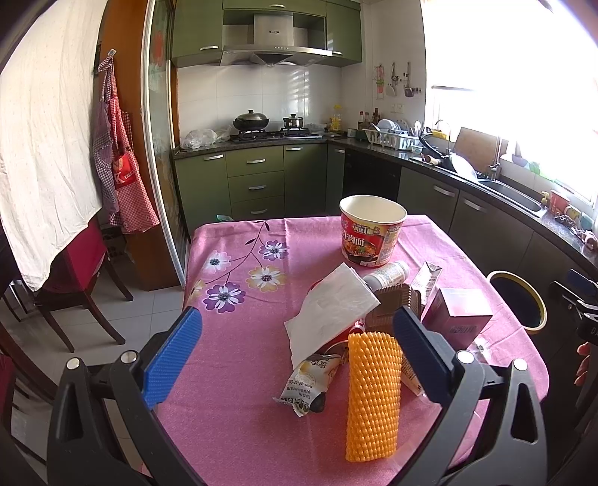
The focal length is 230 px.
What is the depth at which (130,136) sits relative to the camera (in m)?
0.87

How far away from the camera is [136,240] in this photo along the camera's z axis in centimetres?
116.3

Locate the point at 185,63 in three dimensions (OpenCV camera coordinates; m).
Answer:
(-0.997, -1.630, 1.401)

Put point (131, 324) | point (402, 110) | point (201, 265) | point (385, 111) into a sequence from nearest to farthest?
point (201, 265) < point (131, 324) < point (402, 110) < point (385, 111)

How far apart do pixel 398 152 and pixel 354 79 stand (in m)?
1.29

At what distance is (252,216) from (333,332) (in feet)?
5.88

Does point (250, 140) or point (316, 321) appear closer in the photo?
point (316, 321)

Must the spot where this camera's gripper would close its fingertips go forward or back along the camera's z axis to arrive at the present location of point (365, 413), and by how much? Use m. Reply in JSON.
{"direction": "forward", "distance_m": 0.034}

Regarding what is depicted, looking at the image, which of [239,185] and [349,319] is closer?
[349,319]

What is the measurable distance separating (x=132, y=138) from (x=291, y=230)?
3.428 feet

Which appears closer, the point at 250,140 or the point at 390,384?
the point at 390,384

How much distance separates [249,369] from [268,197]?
176.5 centimetres

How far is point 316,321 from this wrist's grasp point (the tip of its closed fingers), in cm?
15.3

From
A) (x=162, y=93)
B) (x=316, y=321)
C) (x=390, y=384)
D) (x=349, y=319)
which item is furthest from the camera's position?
(x=162, y=93)

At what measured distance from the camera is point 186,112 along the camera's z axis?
1733 mm

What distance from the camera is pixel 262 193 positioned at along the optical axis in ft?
6.20

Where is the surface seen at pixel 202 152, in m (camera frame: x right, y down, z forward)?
(-0.719, -0.706, 1.548)

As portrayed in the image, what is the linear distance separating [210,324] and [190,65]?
2329mm

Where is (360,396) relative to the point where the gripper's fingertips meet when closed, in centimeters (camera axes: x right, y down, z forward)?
(6.0, 10.7, 4.5)

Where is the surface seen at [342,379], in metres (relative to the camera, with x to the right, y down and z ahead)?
(0.057, 0.167, 0.247)

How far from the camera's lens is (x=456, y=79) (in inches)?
41.21

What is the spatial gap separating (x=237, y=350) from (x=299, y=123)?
6.920 feet

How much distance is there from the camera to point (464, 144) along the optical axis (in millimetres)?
1145

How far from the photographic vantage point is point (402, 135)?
54.85 inches

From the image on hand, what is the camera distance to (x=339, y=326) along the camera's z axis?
24.3 cm

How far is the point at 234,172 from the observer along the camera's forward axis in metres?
1.72

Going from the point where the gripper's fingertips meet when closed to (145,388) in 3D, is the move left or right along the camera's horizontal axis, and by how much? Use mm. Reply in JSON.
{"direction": "left", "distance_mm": 52}
